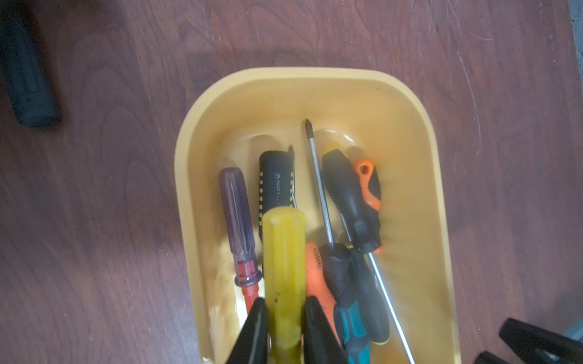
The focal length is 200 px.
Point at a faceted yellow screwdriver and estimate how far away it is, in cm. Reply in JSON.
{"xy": [292, 268], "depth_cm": 6.7}
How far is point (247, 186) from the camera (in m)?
0.168
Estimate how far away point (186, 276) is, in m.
0.158
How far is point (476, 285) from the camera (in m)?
0.238
